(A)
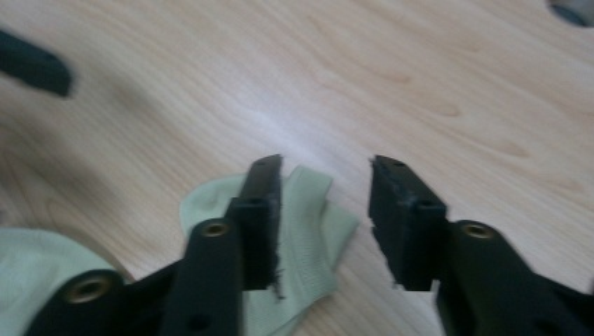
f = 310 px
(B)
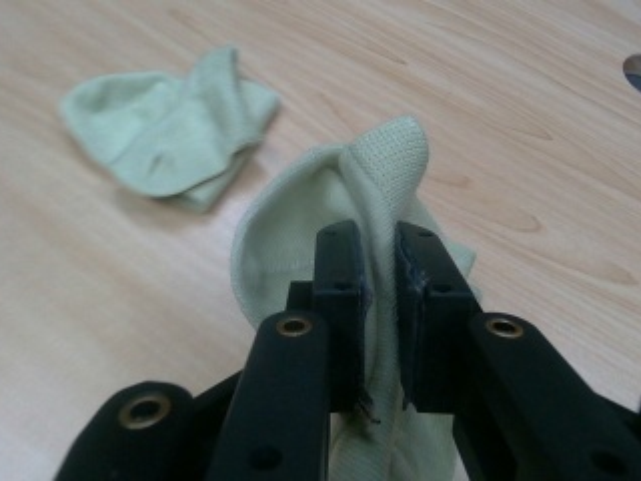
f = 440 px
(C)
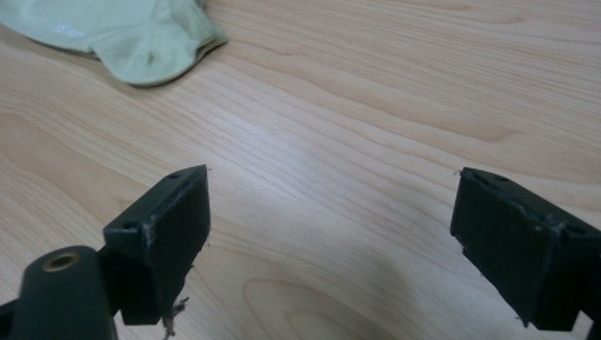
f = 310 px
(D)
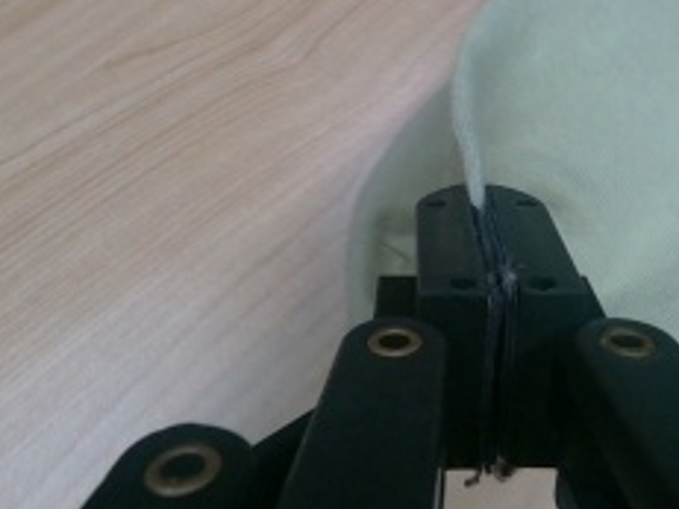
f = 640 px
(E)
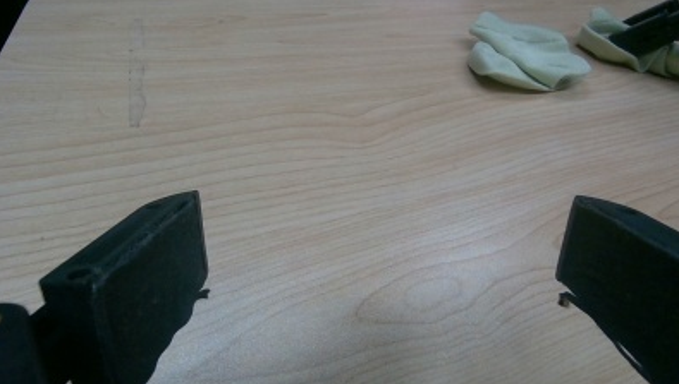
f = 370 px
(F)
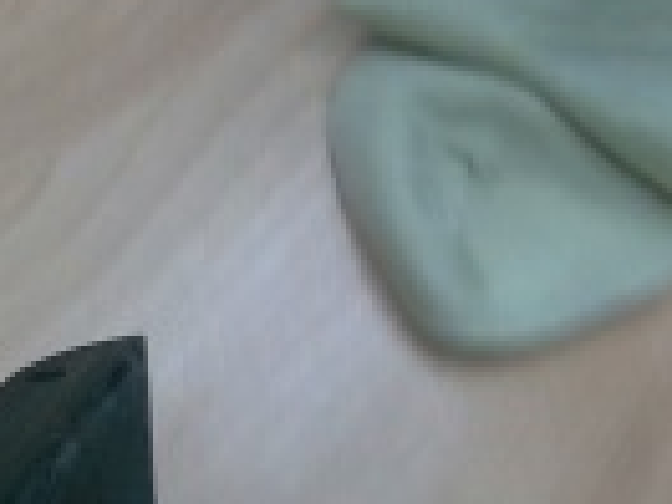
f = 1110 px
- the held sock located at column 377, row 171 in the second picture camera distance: 0.113 m
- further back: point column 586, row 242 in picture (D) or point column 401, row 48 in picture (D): point column 401, row 48 in picture (D)
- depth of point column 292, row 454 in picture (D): 0.071 m
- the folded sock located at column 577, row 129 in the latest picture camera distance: 0.206 m
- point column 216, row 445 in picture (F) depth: 0.165 m
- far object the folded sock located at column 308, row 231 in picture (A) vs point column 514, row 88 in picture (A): point column 514, row 88 in picture (A)
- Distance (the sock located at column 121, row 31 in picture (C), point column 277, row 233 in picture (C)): 0.181 m
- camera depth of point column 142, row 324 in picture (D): 0.194 m
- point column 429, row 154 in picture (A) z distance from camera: 0.201 m
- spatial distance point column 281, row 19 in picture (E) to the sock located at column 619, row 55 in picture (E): 0.288 m
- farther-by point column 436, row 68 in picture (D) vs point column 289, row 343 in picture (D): 0.037 m
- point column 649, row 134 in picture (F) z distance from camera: 0.199 m
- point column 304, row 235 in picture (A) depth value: 0.166 m
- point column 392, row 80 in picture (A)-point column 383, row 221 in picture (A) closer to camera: point column 383, row 221 in picture (A)
